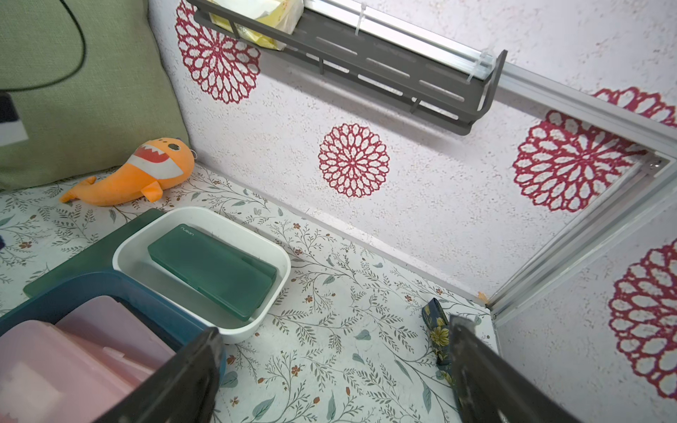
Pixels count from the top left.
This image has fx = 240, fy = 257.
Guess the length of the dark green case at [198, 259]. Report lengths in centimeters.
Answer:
20.5 centimeters, roughly.
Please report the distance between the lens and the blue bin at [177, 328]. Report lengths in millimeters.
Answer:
I'd estimate 334 millimeters.
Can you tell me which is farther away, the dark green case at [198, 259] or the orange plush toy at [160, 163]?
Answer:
The orange plush toy lies farther out.
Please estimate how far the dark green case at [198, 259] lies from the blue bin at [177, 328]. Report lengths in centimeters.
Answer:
Approximately 10.0 centimeters.
